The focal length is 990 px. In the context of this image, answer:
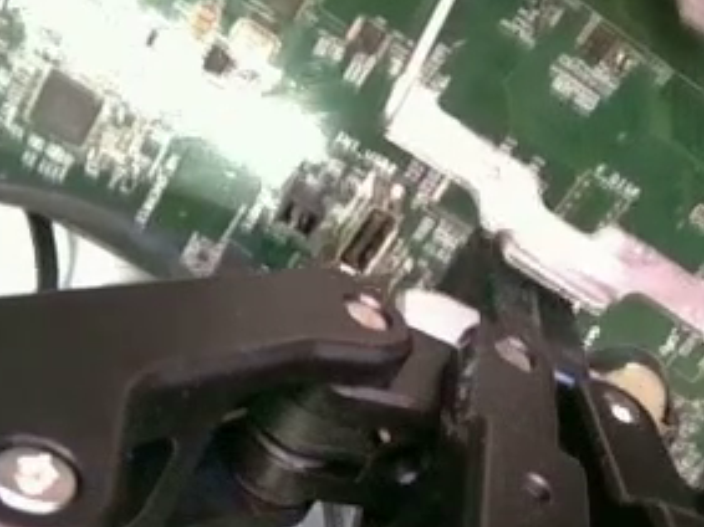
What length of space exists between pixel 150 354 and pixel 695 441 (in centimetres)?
15.8

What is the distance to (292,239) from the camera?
7.83 inches

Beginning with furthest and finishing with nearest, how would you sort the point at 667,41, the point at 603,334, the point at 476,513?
the point at 603,334 → the point at 667,41 → the point at 476,513

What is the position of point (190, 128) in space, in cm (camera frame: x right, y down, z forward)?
(-3.0, -2.5, 19.1)

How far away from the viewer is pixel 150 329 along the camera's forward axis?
3.70 inches

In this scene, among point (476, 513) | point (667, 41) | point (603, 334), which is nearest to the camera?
point (476, 513)

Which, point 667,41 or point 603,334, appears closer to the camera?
point 667,41

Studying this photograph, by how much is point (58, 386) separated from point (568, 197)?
131mm

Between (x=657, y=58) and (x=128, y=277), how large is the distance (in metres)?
0.119

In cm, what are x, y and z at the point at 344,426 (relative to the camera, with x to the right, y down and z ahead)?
(-0.1, 1.9, 11.2)

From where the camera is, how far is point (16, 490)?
0.225 feet

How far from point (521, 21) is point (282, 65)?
44mm

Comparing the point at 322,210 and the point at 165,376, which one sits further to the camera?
the point at 322,210

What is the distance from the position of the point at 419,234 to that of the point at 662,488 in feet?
0.313

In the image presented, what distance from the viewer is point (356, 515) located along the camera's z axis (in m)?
0.117

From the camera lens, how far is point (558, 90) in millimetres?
182

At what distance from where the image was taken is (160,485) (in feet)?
0.318

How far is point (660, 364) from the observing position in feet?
0.668

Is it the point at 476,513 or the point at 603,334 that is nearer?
the point at 476,513

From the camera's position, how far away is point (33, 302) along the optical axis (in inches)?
3.54

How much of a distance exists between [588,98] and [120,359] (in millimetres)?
121

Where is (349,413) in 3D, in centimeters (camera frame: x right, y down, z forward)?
(0.0, 1.7, 11.1)

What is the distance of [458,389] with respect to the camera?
11.2 centimetres
